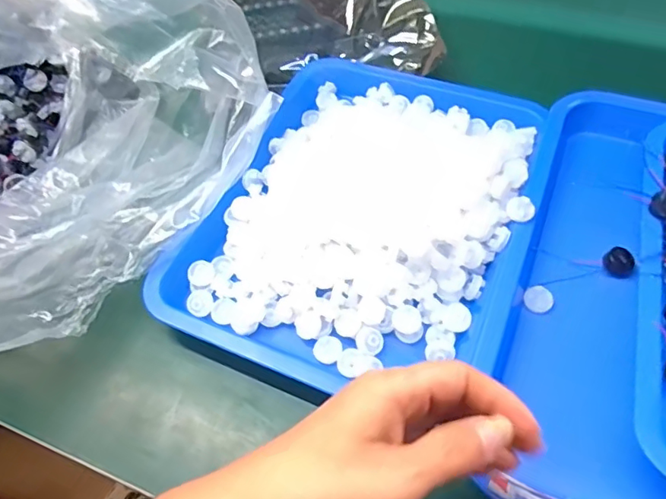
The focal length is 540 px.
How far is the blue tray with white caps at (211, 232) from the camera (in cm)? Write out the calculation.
Edge pixels: (146, 275), (493, 370)
Actual span: about 30.7 cm
Span in the image = sqrt((493 - 146)^2 + (370 - 275)^2) = 360 px
Distance from the camera = focal length * actual span / span in the image = 540 * 30.7 / 360 = 46.0 cm
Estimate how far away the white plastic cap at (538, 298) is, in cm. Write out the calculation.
Edge pixels: (522, 300), (554, 300)
Actual span: about 2.4 cm
Span in the image = 554 - 522 = 32 px
Distance from the camera = focal length * actual span / span in the image = 540 * 2.4 / 32 = 40.5 cm
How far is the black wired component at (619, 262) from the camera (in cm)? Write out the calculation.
Edge pixels: (602, 262), (635, 262)
Actual span: about 2.6 cm
Span in the image = 635 - 602 = 33 px
Distance from the camera = focal length * actual span / span in the image = 540 * 2.6 / 33 = 42.5 cm
